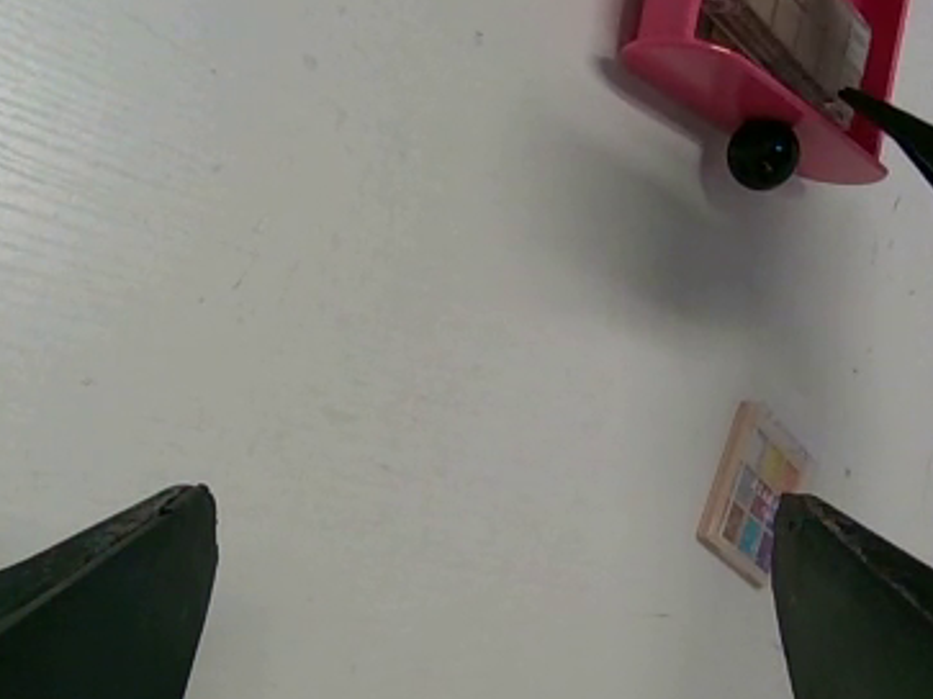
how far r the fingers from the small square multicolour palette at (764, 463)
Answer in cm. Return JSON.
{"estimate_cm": 36.2}
